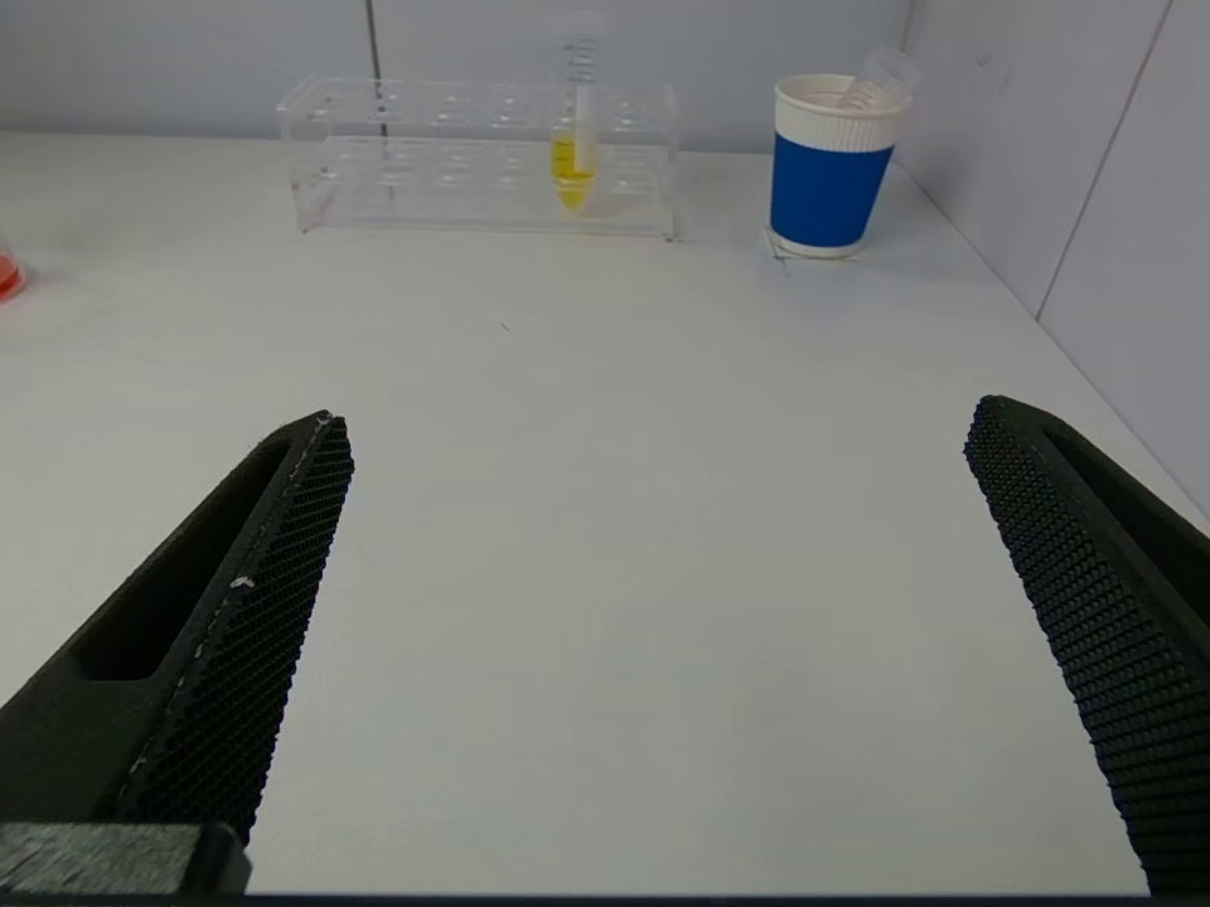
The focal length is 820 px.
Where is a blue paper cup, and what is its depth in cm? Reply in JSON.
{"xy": [838, 124], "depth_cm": 44.6}
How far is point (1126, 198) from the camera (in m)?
0.382
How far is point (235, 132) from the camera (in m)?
0.663
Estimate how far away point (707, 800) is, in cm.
22.7
